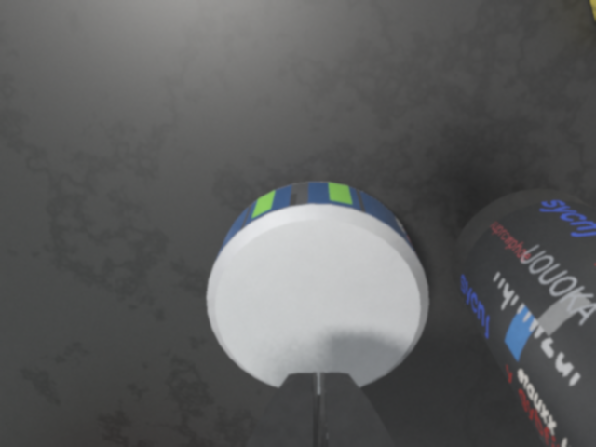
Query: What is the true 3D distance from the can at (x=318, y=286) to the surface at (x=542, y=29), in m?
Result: 0.123 m
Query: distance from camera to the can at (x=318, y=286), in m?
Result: 0.165 m
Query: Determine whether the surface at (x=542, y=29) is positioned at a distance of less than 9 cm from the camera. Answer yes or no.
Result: No
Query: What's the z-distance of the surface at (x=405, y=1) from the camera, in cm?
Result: 16.0 cm
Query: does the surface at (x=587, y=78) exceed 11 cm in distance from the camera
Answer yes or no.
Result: Yes
